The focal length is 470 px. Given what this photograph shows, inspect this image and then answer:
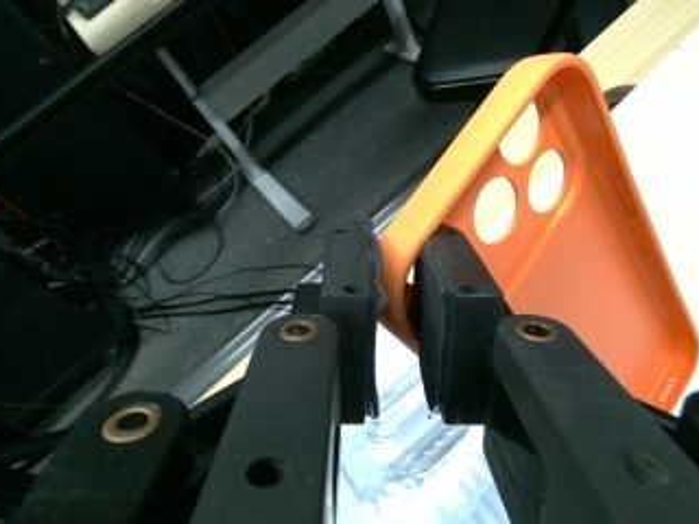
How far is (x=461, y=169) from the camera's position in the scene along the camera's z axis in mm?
105

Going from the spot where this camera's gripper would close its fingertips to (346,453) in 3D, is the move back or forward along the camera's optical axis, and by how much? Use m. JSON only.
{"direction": "forward", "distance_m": 0.218}

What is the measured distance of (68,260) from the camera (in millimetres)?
1614

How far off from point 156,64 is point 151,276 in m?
0.704

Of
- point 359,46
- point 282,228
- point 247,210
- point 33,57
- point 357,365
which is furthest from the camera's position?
point 359,46

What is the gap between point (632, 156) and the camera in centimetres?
37.7

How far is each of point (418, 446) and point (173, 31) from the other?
2.688 feet

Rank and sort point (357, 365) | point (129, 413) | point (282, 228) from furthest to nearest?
1. point (282, 228)
2. point (357, 365)
3. point (129, 413)

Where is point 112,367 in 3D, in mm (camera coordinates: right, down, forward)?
(-730, 327, 1467)

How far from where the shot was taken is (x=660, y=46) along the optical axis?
1.495 feet

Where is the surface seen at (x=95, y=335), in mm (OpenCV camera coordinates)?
(-745, 214, 1395)

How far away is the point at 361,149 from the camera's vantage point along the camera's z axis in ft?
5.142

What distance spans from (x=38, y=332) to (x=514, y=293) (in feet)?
4.710

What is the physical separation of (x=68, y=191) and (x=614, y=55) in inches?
62.41

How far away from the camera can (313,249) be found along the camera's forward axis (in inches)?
56.07

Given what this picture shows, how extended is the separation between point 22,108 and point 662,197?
1.534 meters

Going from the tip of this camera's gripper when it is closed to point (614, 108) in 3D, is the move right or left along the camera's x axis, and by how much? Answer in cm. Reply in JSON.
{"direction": "right", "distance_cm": 22.3}

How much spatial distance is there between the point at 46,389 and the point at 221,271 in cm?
58.0

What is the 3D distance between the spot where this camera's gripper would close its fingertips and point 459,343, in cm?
3.3

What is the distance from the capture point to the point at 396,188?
1391mm

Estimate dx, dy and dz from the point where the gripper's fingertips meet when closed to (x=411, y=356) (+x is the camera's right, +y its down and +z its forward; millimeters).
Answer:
(34, 65, 241)

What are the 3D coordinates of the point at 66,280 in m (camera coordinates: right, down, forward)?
(-0.919, 0.060, 1.547)

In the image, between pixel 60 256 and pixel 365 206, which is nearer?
pixel 365 206

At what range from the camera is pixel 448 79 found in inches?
35.99

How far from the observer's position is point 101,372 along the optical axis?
146.2 centimetres

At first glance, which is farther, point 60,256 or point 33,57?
point 60,256

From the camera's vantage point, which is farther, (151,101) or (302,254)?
(151,101)
